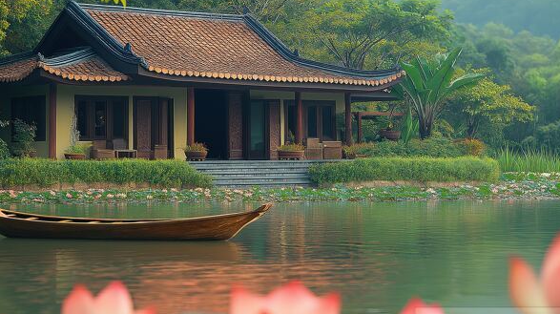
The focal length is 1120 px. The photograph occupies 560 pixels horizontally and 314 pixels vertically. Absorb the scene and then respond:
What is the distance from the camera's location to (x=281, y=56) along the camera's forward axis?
3406 centimetres

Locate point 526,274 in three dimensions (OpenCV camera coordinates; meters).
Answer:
(0.38, 0.18, 1.72)

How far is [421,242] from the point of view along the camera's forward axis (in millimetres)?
14299

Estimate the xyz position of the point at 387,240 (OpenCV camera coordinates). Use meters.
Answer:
(1.42, 1.09, 14.73)

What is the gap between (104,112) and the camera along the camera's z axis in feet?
104

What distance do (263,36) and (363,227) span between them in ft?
62.1

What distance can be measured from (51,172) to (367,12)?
65.6ft

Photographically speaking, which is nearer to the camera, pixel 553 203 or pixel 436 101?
pixel 553 203

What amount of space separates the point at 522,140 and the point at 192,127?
2667cm

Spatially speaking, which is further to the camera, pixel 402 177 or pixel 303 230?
pixel 402 177

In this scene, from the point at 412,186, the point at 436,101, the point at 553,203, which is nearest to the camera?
the point at 553,203

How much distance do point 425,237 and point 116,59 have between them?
16.2m

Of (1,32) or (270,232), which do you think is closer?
(270,232)

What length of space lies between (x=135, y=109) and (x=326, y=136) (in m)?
6.98

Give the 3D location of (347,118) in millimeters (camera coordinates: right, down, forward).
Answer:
(2079, -1171, 34489)

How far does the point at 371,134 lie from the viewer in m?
41.5

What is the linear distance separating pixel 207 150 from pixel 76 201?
10.3 m

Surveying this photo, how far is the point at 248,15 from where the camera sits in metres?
35.9

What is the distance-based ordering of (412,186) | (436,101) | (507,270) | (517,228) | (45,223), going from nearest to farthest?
(507,270), (45,223), (517,228), (412,186), (436,101)

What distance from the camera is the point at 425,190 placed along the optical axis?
27311mm

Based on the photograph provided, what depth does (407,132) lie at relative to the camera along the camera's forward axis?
35.3 meters

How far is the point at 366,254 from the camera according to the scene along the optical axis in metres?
12.8

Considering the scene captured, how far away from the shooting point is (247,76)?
3082 cm
